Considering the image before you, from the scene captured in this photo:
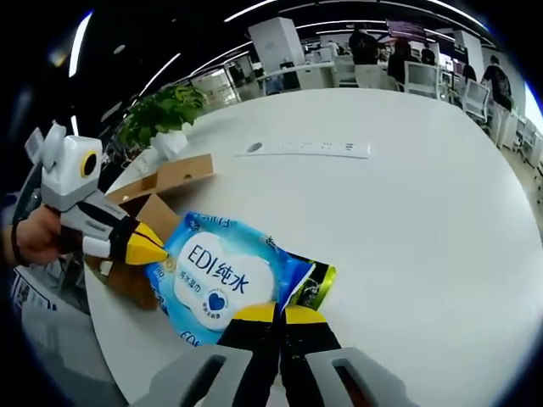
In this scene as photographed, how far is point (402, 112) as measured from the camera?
0.360m

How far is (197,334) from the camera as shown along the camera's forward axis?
0.110 metres

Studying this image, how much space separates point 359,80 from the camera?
178.6cm

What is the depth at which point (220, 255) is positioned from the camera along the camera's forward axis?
0.484 feet

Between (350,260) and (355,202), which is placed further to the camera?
(355,202)

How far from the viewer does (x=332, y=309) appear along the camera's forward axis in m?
0.147

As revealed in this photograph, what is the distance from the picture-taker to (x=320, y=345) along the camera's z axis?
0.198 ft

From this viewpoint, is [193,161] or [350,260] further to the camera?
[193,161]

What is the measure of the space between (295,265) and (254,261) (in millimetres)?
34

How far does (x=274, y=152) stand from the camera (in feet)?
1.174

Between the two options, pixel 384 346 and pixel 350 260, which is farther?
pixel 350 260

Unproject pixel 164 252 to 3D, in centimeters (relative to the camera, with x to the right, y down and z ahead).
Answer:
(-12.0, 3.5, 15.9)

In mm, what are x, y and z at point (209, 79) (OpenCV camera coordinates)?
(-2332, -4736, 4401)

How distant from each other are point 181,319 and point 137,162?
0.808 metres

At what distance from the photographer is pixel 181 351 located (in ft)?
0.488

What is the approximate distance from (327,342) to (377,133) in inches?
15.37

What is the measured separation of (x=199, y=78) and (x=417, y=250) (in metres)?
6.977
